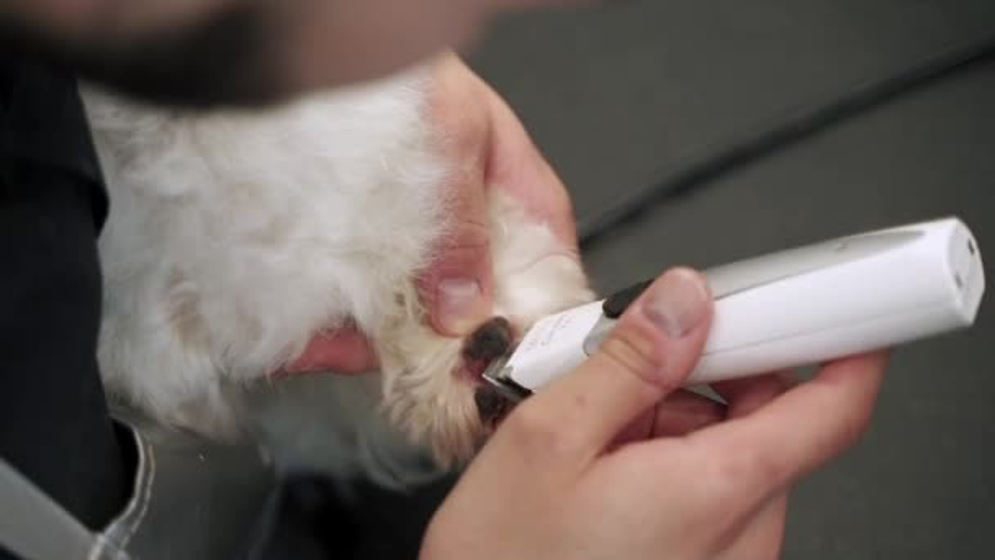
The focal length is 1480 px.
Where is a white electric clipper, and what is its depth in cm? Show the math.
Position in the image: (789, 307)
Opposite edges: (490, 365), (981, 267)
Size in the image = √((981 − 490)² + (365 − 267)²) = 501 px
Actual size ≈ 15.0 cm
Distance from the camera = focal length × actual size ÷ size in the image = 1480 × 15.0 ÷ 501 = 44.3 cm
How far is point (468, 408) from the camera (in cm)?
59.4
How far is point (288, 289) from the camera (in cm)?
56.1
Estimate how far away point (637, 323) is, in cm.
46.4
